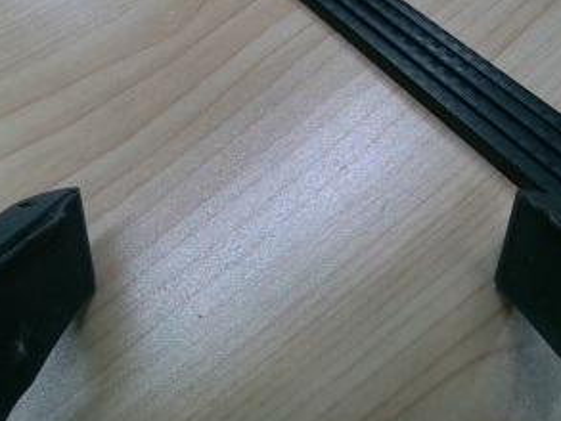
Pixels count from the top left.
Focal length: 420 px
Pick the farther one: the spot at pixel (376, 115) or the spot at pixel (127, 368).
The spot at pixel (376, 115)
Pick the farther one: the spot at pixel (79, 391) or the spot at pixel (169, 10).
The spot at pixel (169, 10)
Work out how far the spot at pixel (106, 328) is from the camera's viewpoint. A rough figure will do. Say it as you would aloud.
Nine centimetres
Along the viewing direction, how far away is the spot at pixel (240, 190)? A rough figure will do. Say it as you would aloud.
Ten centimetres
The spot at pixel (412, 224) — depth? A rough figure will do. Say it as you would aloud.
Ten centimetres
